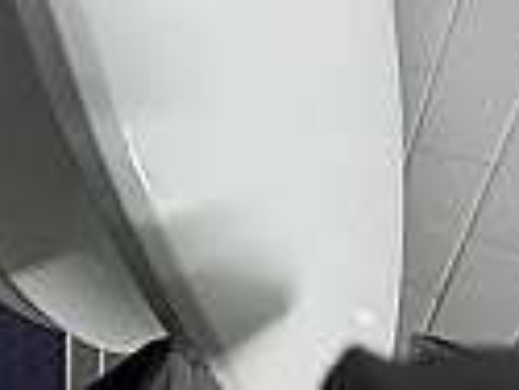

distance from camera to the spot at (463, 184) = 0.377 m
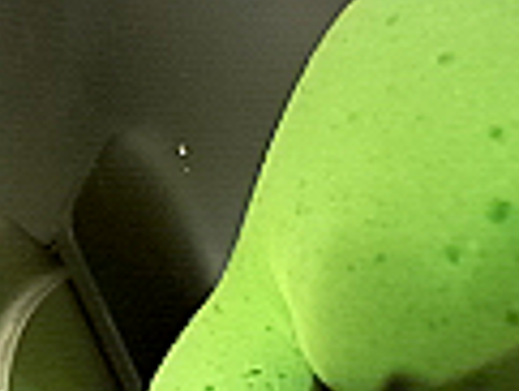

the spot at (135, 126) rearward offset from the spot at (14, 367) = 0.067 m
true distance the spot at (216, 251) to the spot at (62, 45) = 0.190 m
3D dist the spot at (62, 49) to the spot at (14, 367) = 0.212 m
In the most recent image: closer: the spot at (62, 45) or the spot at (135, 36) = The spot at (135, 36)
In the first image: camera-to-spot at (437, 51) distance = 0.361 m
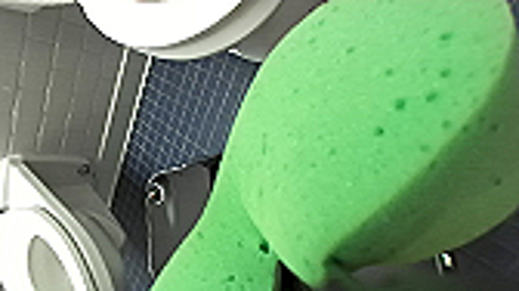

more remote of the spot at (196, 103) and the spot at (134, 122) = The spot at (134, 122)
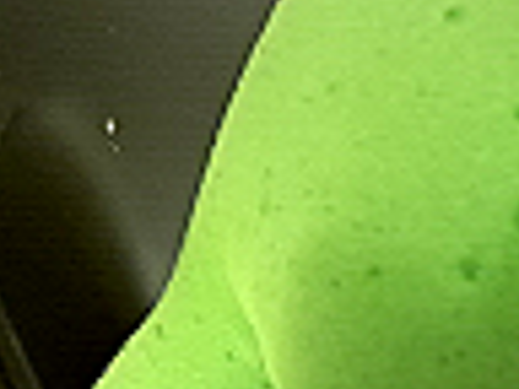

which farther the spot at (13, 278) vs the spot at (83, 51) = The spot at (83, 51)
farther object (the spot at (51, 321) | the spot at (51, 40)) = The spot at (51, 40)
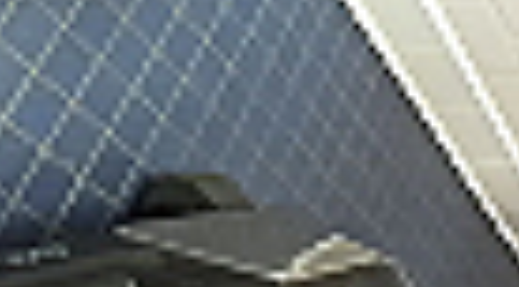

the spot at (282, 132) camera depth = 0.873 m
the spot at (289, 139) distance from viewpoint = 0.885 m
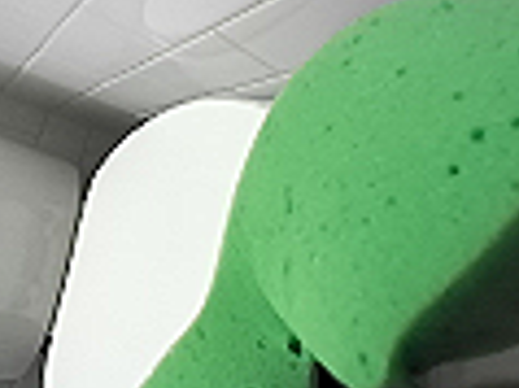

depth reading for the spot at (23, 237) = 0.549 m
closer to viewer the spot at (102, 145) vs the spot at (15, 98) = The spot at (15, 98)
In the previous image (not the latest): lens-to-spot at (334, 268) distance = 0.493 m
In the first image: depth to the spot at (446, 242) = 0.398 m
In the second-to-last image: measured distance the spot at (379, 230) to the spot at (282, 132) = 0.289 m
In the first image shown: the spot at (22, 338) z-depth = 0.728 m
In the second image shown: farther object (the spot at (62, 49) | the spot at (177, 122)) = The spot at (62, 49)
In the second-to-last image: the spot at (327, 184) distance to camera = 0.957 m
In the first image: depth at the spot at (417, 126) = 0.384 m
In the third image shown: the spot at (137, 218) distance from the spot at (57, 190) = 0.338 m
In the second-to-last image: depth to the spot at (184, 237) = 0.486 m
